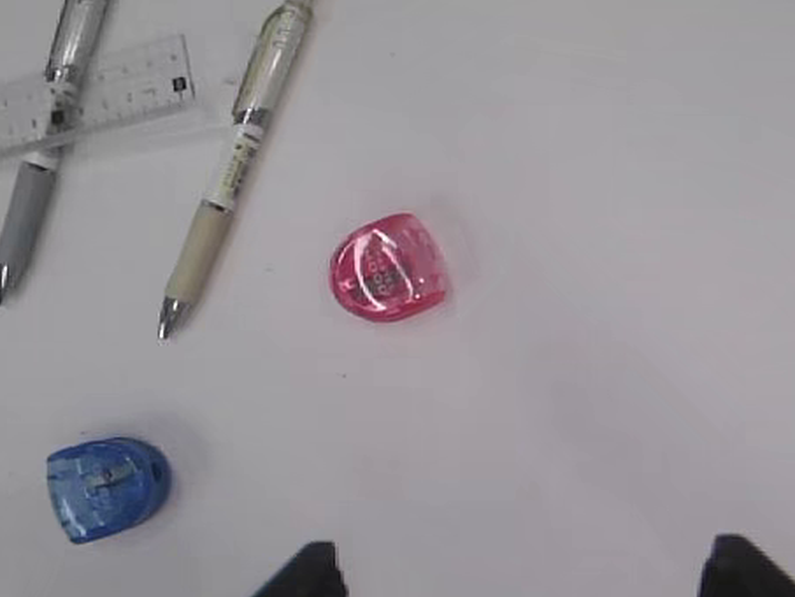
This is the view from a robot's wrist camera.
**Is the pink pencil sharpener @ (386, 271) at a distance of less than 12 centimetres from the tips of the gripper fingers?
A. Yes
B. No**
B

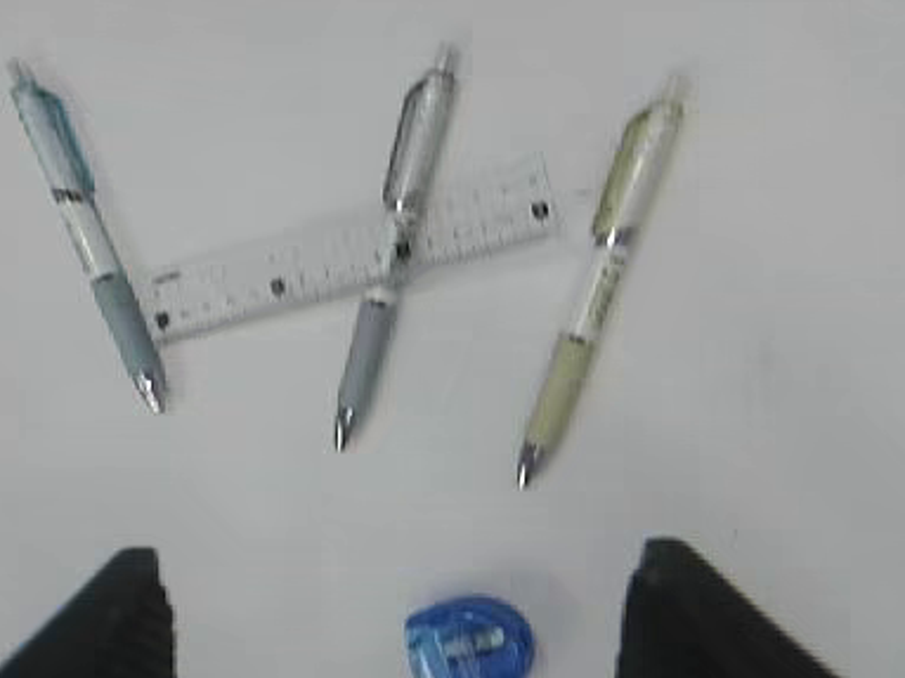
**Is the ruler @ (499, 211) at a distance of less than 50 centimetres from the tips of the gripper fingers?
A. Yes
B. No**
A

